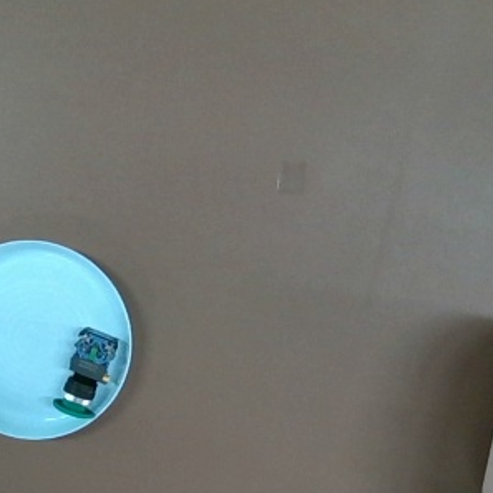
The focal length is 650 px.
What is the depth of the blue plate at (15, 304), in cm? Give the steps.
Real size ~ 18.4 cm
Opposite edges: (31, 241), (31, 439)
Apparent size = 439 - 241 = 198 px
Depth = focal length * real size / apparent size = 650 * 18.4 / 198 = 60.4 cm
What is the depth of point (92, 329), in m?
0.582
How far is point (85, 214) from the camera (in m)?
0.591
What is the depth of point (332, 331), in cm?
59.9
